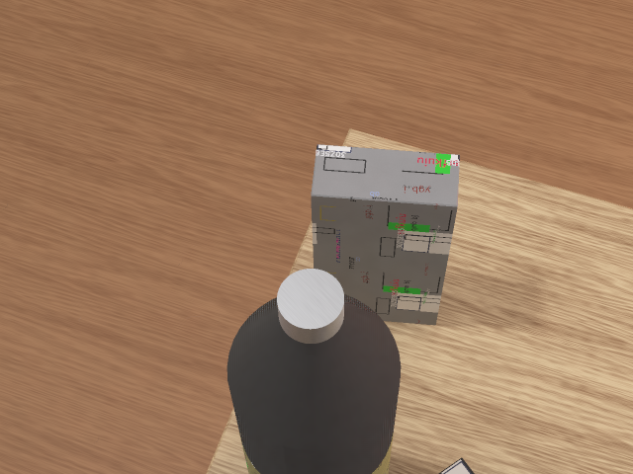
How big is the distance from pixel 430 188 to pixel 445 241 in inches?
1.89

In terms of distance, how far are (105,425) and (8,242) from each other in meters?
0.383

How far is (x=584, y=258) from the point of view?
2.805 ft

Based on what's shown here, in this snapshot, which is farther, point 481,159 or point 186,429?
point 481,159

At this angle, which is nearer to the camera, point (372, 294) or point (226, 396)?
point (372, 294)

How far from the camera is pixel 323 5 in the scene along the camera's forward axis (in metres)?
2.144

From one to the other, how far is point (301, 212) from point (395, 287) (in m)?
1.141

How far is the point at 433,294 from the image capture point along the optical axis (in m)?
0.785

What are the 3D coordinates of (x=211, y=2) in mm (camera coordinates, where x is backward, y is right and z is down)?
(-2152, -204, -455)

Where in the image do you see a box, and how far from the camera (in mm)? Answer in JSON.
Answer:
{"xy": [386, 226], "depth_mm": 708}

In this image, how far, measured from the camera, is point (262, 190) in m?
1.940

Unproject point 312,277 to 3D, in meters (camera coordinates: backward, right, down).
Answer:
(-0.498, -0.002, 0.018)

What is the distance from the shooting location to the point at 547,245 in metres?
0.861

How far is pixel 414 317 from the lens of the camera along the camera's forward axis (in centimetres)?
82.0

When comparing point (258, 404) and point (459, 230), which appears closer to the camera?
point (258, 404)

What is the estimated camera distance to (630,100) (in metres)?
2.022

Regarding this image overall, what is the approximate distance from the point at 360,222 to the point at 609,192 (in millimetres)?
1313

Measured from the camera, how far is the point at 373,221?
704 millimetres
